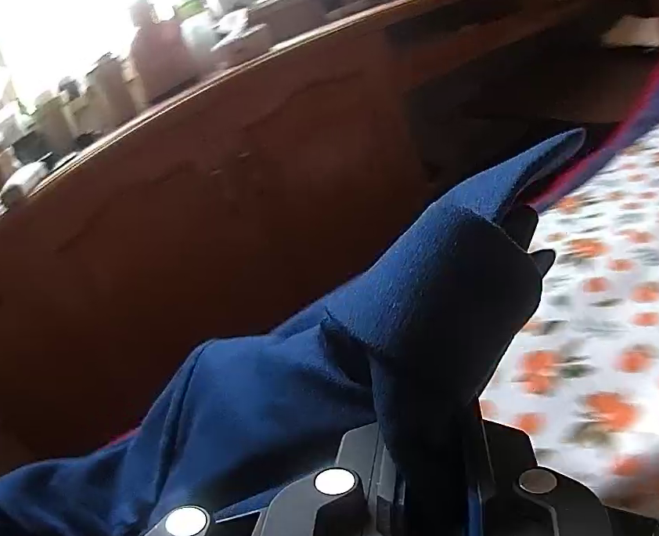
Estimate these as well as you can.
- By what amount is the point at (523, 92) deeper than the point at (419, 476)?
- 99.4 cm
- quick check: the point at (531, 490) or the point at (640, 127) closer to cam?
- the point at (531, 490)
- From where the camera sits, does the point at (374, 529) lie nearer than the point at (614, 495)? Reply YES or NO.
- YES
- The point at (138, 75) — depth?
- 97.3 cm
